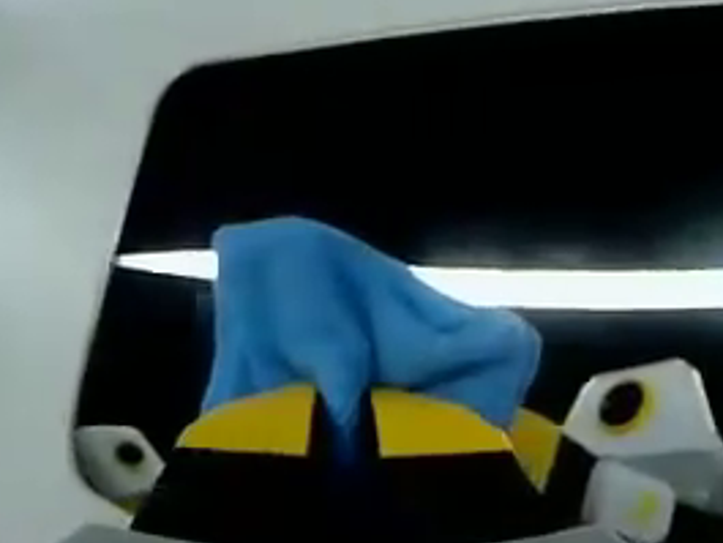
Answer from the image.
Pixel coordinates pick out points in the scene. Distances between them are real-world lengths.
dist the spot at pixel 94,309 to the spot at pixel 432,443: 148 mm
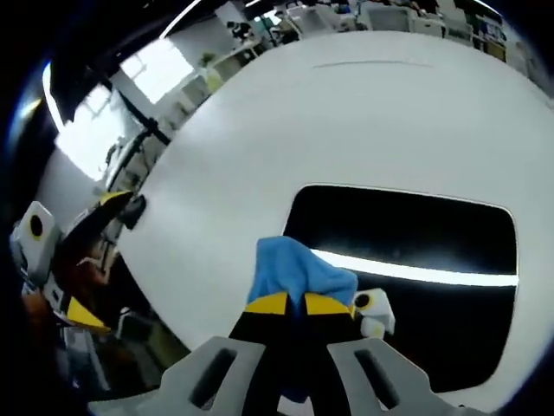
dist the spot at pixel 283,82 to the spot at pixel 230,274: 410 mm
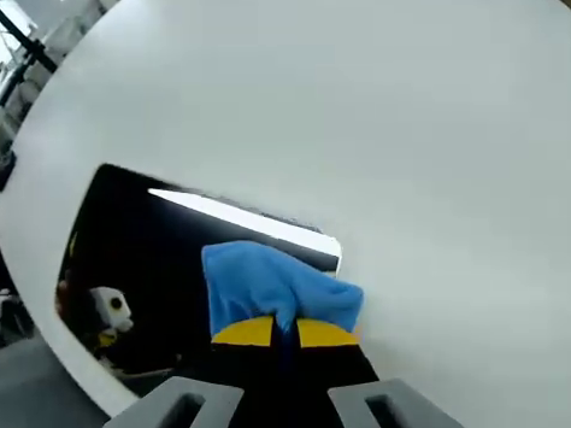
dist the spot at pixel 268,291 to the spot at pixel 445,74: 216 mm
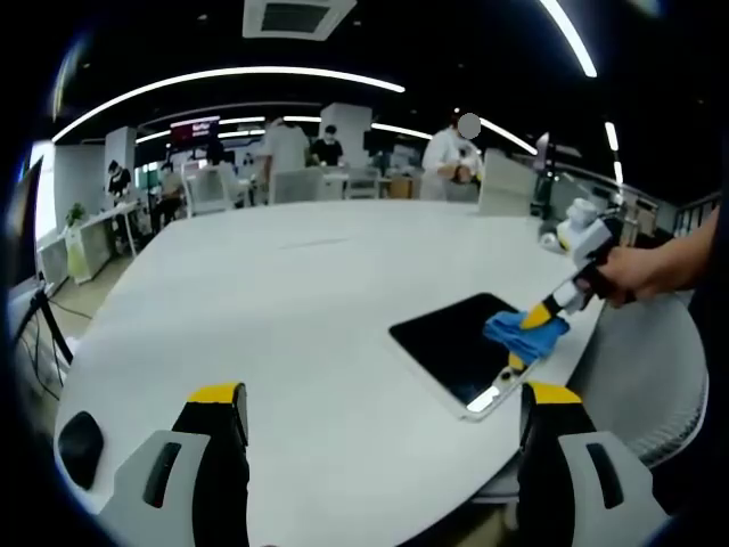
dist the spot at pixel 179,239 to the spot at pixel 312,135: 4507 mm
